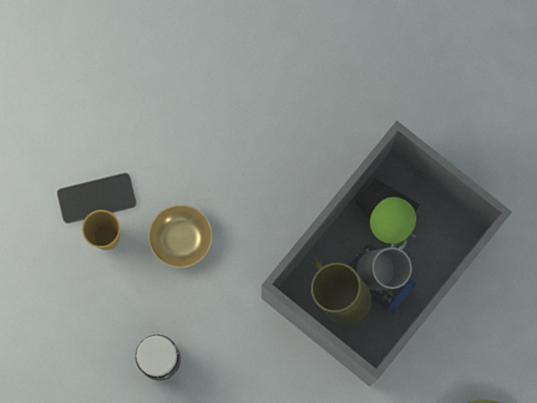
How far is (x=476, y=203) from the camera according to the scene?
10.107 feet

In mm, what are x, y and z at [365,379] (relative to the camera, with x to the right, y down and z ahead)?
(177, 325, 3112)

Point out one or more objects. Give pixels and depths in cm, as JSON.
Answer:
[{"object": "jar", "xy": [158, 358], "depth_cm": 306.8}, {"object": "phone", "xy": [96, 197], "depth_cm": 321.7}]

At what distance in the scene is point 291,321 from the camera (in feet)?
10.389

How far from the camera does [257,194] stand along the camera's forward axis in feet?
10.589

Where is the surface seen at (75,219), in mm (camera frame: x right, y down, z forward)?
(-364, 34, 3210)

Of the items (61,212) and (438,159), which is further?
(61,212)

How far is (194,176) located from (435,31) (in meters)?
0.543

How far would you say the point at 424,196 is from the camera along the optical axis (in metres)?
3.225

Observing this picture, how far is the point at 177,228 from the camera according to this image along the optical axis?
321.2 cm

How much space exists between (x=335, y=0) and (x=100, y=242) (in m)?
0.648

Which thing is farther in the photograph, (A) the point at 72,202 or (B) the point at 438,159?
(A) the point at 72,202

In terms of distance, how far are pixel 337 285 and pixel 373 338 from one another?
153 millimetres

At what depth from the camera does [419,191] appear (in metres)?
3.227

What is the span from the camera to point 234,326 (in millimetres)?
3187

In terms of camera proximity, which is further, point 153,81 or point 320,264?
point 153,81

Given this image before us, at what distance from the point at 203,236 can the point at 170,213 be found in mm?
75

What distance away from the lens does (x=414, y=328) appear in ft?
9.735
